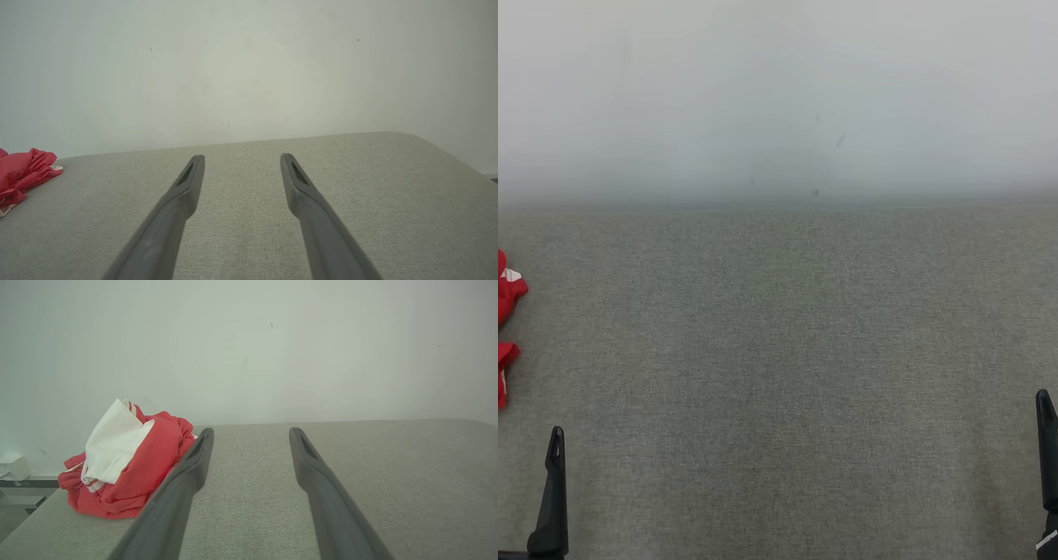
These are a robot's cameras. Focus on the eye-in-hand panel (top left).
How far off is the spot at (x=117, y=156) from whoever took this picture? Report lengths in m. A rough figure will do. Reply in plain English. Looking through the camera, the spot at (x=117, y=156) is about 0.50 m away.
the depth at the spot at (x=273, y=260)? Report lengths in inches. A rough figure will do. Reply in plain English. Looking through the camera, the spot at (x=273, y=260) is about 8 in away.
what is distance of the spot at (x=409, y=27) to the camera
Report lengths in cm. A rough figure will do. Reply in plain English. The spot at (x=409, y=27) is at a depth of 46 cm.
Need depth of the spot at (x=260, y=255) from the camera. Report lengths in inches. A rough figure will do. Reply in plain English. Seen from the camera, the spot at (x=260, y=255) lies at a depth of 8 in.
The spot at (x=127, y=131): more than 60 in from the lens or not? No.
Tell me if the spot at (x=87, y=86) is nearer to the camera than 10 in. No.
